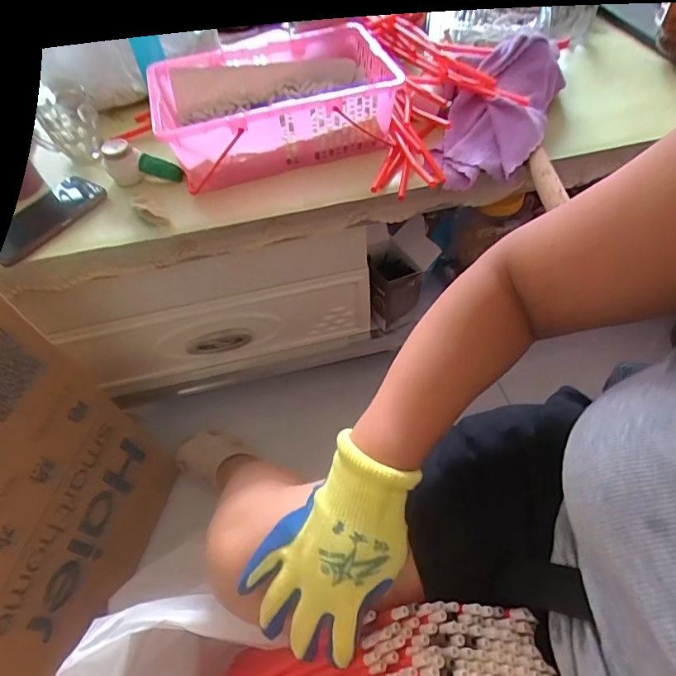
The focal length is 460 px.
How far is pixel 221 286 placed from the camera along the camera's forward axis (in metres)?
0.719

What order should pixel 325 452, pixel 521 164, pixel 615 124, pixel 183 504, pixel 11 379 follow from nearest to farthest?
1. pixel 11 379
2. pixel 521 164
3. pixel 615 124
4. pixel 183 504
5. pixel 325 452

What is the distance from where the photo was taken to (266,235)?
639mm

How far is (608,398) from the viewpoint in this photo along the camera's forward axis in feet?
0.955

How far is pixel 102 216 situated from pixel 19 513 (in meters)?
0.395

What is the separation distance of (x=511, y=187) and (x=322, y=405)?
620 millimetres

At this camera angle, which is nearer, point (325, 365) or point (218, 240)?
point (218, 240)

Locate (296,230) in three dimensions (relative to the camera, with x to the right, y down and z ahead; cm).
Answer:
(-5.8, -14.8, 63.5)

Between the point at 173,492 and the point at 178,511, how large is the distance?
35 millimetres

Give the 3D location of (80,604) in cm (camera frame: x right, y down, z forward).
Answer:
(-37.9, 39.3, 67.8)

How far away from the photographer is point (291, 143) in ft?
2.060

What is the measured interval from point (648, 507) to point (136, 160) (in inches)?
27.35

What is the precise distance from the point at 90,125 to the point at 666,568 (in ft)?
2.713

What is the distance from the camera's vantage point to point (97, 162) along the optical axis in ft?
2.305

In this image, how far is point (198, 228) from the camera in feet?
2.039

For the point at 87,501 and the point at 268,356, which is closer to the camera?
the point at 87,501

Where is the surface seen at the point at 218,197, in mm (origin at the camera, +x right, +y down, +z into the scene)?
(-167, -197, 643)

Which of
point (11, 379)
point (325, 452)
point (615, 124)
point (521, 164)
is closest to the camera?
point (11, 379)

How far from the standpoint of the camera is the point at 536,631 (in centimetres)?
34.5

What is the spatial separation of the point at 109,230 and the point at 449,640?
0.607 metres

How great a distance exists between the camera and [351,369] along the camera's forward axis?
997 mm

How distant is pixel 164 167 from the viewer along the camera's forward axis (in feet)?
2.144

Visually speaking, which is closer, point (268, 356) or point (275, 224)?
point (275, 224)
